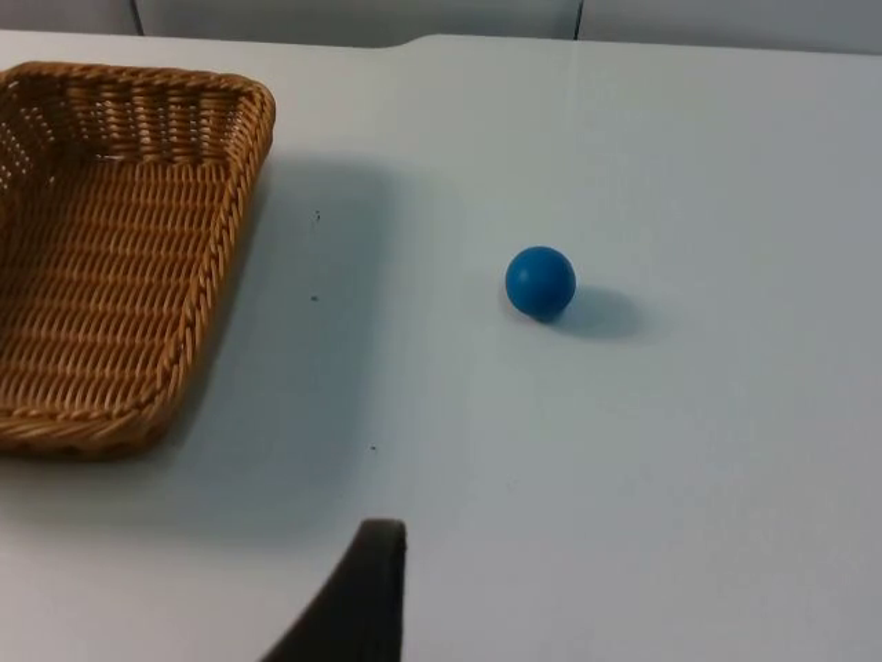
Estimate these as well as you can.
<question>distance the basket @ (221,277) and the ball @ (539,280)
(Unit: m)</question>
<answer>The ball lies at a distance from the basket of about 0.177 meters.</answer>
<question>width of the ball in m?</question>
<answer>The ball has a width of 0.042 meters.</answer>
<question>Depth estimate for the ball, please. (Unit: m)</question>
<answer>The distance from the camera to the ball is 0.482 meters.</answer>
